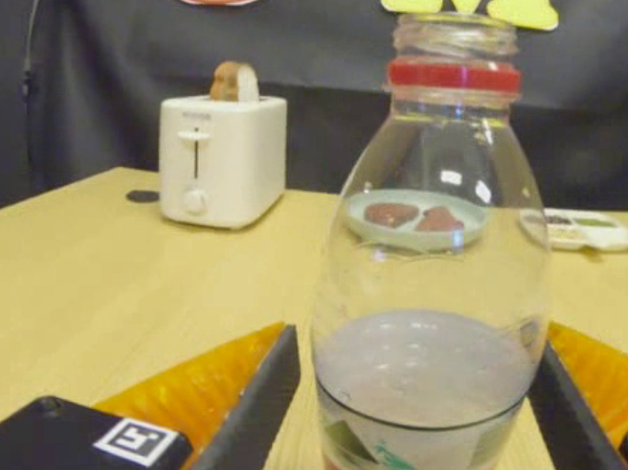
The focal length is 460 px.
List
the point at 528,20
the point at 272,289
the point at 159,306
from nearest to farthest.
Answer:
the point at 159,306 < the point at 272,289 < the point at 528,20

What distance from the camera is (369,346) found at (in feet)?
0.361

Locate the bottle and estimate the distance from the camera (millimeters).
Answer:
[430, 295], 102 millimeters

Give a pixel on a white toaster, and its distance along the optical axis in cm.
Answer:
(223,160), 51.2 cm

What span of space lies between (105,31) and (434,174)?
2.932 ft

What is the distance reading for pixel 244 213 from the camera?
1.782ft

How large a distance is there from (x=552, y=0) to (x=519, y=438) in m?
0.865

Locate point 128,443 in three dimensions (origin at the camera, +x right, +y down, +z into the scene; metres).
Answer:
(-0.040, 0.051, 0.082)

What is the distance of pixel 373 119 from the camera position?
2.521ft

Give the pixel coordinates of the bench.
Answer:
(55, 306)

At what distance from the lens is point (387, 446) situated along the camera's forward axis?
11.5cm

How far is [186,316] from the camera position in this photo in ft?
1.107

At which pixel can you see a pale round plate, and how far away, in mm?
[418, 215], 100 mm

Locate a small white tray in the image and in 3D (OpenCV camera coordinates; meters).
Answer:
[591,231], at (0.365, 0.007, 0.542)

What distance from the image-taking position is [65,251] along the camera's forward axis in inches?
17.13

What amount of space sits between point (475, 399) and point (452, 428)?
0.037 ft

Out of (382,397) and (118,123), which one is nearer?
(382,397)

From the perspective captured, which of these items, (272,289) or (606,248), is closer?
(272,289)

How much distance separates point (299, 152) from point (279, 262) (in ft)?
1.303

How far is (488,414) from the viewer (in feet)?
0.353

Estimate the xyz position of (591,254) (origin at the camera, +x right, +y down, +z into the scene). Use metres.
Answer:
(0.333, 0.039, 0.496)

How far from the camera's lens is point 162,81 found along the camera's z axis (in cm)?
78.4
